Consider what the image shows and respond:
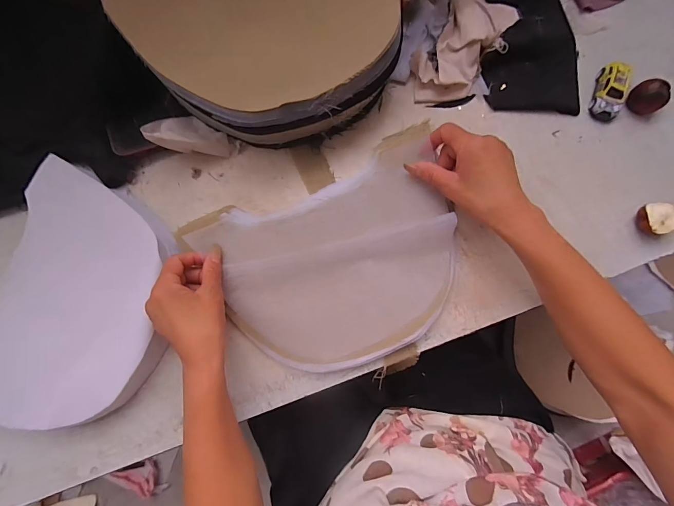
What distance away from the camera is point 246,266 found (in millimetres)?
368

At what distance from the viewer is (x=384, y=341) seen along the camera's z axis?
0.36 m

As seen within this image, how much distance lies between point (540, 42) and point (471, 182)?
0.23m

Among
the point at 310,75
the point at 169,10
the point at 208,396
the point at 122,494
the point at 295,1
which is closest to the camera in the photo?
the point at 208,396

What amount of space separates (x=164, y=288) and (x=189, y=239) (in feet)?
0.22

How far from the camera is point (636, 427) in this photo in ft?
0.93

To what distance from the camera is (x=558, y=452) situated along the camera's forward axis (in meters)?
0.40

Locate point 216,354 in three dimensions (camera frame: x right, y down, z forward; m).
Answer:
(-0.111, 0.093, 0.314)

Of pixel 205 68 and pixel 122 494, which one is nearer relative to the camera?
pixel 205 68

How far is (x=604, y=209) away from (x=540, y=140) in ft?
0.35

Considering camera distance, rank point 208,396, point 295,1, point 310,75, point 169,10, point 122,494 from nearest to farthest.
point 208,396 < point 169,10 < point 295,1 < point 310,75 < point 122,494

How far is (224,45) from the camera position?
38.2 cm

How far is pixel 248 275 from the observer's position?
366mm

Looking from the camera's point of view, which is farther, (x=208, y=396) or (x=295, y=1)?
(x=295, y=1)

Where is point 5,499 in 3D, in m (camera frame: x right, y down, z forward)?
(-0.355, 0.264, 0.366)

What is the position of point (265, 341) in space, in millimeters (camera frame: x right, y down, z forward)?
(-77, 96, 369)

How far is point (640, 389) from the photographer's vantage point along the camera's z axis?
0.28 metres

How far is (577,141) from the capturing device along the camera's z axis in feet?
1.29

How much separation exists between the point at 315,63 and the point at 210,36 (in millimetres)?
122

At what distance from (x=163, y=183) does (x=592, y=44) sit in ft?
1.77

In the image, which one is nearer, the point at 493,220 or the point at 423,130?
the point at 493,220

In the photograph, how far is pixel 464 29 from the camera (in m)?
0.39

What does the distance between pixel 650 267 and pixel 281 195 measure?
2.830ft
